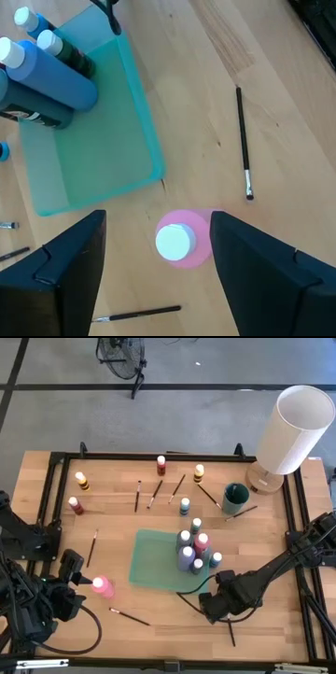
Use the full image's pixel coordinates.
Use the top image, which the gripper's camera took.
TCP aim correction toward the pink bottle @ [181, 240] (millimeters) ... 28 right, 71 down
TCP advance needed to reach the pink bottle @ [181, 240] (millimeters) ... 99
